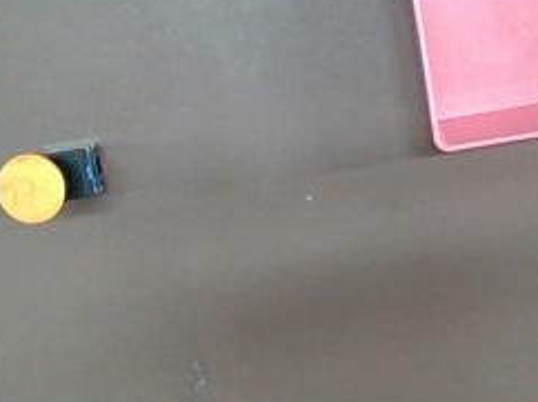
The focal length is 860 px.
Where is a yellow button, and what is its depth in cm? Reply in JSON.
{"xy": [30, 181], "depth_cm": 46.7}
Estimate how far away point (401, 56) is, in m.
0.54
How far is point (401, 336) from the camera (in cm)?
56.4
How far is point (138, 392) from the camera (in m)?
0.57
